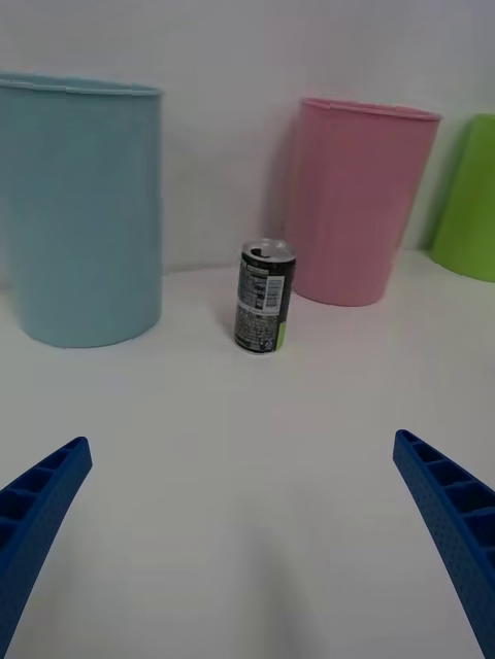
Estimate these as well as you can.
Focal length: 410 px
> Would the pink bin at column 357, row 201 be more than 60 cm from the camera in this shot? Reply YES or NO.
NO
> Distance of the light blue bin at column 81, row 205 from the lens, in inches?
12.5 in
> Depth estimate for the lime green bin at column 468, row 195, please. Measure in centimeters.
58.9 cm
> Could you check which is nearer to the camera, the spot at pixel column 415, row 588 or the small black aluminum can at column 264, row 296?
the spot at pixel column 415, row 588
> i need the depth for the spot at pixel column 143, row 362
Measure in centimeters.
37.9 cm
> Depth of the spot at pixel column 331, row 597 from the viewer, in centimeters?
21.0 cm
